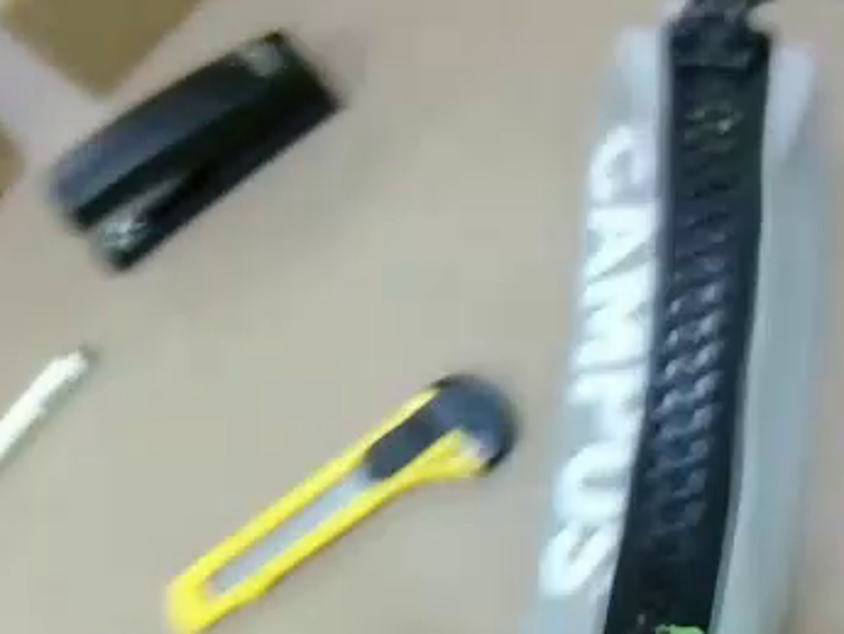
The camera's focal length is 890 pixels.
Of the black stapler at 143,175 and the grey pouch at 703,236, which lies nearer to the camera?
the grey pouch
